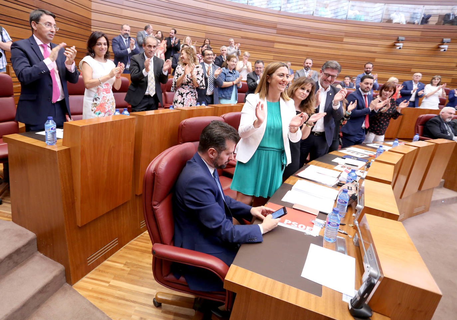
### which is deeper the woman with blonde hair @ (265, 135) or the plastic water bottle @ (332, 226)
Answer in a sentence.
Of the woman with blonde hair @ (265, 135) and the plastic water bottle @ (332, 226), the one sitting further away is the woman with blonde hair.

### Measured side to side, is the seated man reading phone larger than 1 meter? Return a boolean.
false

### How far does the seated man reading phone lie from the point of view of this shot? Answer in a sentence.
From where the picture was taken, the seated man reading phone is about 1.82 meters away.

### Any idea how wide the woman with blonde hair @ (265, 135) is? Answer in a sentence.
The woman with blonde hair @ (265, 135) is approximately 0.50 meters in width.

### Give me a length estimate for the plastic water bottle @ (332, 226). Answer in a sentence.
The object referred to as the plastic water bottle @ (332, 226) is roughly 0.20 meters long.

